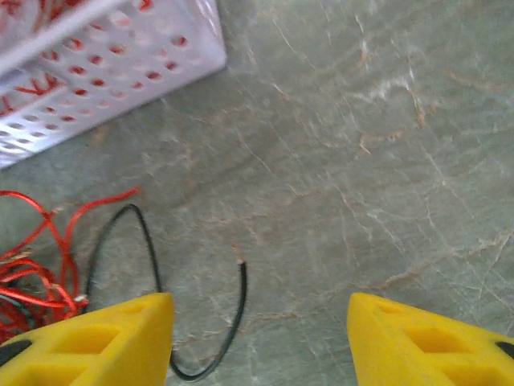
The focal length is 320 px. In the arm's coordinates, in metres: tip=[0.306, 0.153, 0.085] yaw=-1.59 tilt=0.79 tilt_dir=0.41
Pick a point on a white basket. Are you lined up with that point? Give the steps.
White basket: pixel (136, 55)
Spot straight below the gripper: (316, 292)
Offset right in the image ≈ -0.083 m
Offset up in the image ≈ 0.127 m
Image right, in the arm's axes = (cos(yaw), sin(yaw)) = (cos(-1.59), sin(-1.59)) = (-0.019, -1.000)
Image up, in the arm's axes = (-sin(yaw), cos(yaw)) = (1.000, -0.019)
Move = offset right * image right + offset up * image up = -0.083 * (-0.019, -1.000) + 0.127 * (1.000, -0.019) = (0.129, 0.081) m
New position = tip + move = (0.306, 0.153) + (0.129, 0.081) = (0.435, 0.234) m
Length of the move = sqrt(0.129^2 + 0.081^2) = 0.152 m
Lined up (within 0.02 m)? 0.152 >= 0.02, so no
